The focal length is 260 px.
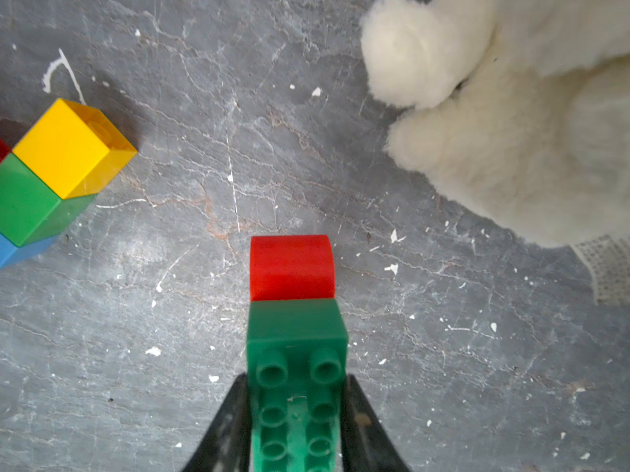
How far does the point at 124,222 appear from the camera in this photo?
0.570 feet

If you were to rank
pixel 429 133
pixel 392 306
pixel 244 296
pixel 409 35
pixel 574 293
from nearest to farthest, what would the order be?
pixel 409 35
pixel 429 133
pixel 244 296
pixel 392 306
pixel 574 293

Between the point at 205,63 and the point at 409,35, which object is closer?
the point at 409,35

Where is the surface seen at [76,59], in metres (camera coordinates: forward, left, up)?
(0.148, 0.141, 0.097)

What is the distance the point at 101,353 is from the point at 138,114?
0.169 metres

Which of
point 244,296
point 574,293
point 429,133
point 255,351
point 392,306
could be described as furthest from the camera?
point 574,293

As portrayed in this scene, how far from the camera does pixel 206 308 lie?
0.648 ft

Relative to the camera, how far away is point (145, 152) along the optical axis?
0.543ft

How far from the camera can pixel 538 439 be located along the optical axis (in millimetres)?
286

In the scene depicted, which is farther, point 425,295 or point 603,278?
point 425,295

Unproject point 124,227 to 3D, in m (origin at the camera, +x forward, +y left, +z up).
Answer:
(0.175, 0.131, 0.005)

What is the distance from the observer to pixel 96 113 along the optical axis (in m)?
0.147

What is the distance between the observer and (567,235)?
12.4 cm

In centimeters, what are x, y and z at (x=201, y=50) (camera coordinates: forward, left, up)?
(15.7, 7.0, 10.5)

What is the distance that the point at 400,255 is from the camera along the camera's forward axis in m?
0.210

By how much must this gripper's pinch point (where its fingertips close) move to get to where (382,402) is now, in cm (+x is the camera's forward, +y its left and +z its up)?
(15.0, -6.6, -9.1)

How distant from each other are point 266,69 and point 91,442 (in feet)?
1.009

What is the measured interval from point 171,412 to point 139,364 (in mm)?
50

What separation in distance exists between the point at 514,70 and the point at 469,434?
0.297 m

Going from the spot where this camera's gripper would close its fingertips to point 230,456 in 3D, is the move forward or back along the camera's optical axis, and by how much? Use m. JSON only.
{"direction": "back", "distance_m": 0.035}

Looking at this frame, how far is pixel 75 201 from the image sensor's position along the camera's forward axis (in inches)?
5.91

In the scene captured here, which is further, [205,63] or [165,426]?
[165,426]

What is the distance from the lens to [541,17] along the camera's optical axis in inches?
3.10

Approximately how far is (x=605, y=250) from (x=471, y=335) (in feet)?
0.443

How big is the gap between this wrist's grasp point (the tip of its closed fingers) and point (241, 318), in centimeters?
12.2

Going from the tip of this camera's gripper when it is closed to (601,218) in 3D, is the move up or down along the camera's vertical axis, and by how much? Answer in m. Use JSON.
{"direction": "up", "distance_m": 0.057}

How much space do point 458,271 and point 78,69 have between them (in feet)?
0.959
